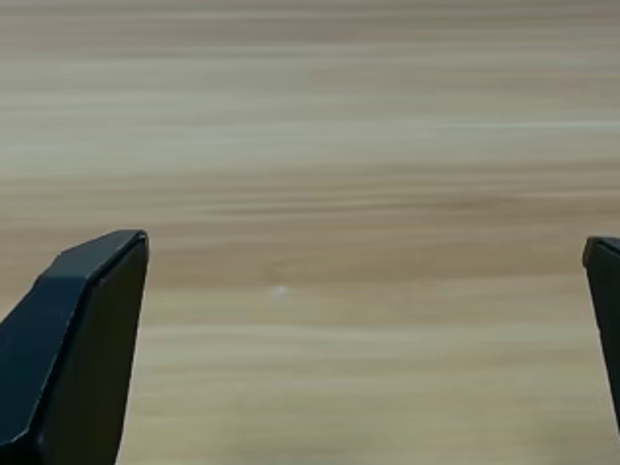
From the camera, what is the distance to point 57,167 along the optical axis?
0.266 meters

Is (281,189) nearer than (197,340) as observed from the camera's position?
No

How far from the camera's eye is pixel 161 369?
0.210 meters

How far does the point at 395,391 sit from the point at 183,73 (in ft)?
0.538

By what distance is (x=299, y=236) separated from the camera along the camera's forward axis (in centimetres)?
24.8

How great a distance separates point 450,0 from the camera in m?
0.361

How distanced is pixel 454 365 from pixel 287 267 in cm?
5.8

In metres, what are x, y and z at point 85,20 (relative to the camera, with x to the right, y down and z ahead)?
(-0.098, -0.093, 0.337)

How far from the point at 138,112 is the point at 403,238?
0.113 metres

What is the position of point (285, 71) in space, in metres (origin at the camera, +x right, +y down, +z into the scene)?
(-0.010, -0.065, 0.314)

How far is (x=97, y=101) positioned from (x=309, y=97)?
0.081 m

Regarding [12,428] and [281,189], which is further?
[281,189]

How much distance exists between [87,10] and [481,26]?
176 millimetres

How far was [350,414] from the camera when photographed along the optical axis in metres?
0.203

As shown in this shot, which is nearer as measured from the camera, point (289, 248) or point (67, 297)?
point (67, 297)

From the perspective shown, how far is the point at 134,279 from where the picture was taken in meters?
0.120

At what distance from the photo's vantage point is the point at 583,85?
314mm

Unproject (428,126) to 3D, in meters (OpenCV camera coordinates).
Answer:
(0.045, -0.040, 0.290)

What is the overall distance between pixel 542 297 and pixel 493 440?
0.182 ft

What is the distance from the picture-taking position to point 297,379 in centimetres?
21.1

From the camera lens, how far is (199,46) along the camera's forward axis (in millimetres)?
325

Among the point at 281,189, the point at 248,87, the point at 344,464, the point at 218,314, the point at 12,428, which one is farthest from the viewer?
the point at 248,87

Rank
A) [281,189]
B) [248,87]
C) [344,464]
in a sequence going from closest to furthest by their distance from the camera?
[344,464] → [281,189] → [248,87]
